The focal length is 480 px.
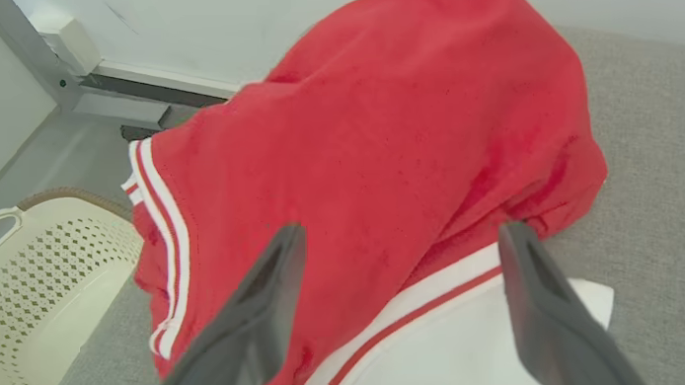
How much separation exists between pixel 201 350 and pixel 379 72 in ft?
0.519

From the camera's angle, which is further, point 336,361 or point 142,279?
point 142,279

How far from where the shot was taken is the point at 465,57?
210 millimetres

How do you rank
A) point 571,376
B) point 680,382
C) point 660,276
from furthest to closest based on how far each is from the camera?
point 660,276 > point 680,382 > point 571,376

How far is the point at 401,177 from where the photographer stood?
20.0 centimetres

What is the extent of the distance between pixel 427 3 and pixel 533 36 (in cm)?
5.4

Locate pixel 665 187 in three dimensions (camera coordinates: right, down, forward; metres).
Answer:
(0.183, -0.004, 0.249)

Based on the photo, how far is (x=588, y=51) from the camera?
0.344 metres

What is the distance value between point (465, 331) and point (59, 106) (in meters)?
0.856

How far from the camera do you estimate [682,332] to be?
19.9 cm

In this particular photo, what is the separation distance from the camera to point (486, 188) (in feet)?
0.676

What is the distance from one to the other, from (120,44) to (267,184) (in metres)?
0.726

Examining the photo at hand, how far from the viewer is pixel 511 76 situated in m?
0.216

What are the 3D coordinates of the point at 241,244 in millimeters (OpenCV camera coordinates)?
(-43, 23, 209)

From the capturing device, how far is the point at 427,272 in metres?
0.202

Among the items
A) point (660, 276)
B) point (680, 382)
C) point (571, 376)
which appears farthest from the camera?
point (660, 276)

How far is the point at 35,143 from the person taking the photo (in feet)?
2.881

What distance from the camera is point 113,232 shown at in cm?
66.0

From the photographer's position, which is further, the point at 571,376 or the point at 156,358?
the point at 156,358

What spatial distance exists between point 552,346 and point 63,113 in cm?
95.5

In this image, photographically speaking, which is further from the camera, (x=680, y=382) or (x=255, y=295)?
(x=680, y=382)

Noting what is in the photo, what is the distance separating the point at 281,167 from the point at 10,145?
0.743m

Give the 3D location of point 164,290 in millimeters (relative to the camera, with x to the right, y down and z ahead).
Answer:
(-84, 47, 234)
